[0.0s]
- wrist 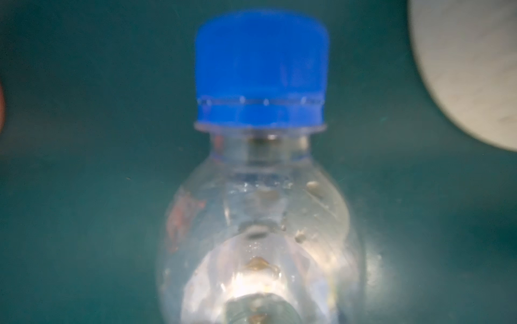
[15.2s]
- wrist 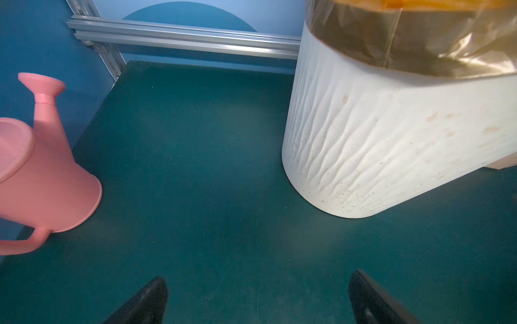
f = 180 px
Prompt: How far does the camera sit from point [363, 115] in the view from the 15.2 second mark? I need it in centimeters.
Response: ~14.9cm

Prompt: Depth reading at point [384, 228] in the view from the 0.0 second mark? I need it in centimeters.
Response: ~15.0cm

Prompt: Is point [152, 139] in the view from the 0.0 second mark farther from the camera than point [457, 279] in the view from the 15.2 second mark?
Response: nope

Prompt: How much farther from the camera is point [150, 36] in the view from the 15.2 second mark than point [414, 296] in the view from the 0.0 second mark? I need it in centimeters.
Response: 20.3cm

